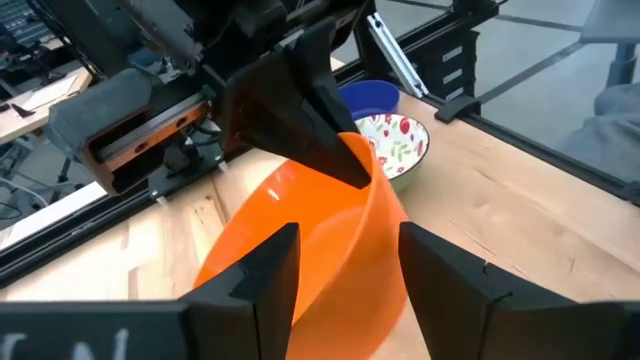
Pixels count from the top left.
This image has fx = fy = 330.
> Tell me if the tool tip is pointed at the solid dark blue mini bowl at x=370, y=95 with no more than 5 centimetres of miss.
no
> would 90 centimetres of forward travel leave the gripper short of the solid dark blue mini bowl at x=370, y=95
no
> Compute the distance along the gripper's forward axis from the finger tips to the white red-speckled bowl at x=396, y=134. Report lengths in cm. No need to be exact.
29 centimetres
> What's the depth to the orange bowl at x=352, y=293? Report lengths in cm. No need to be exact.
10 centimetres
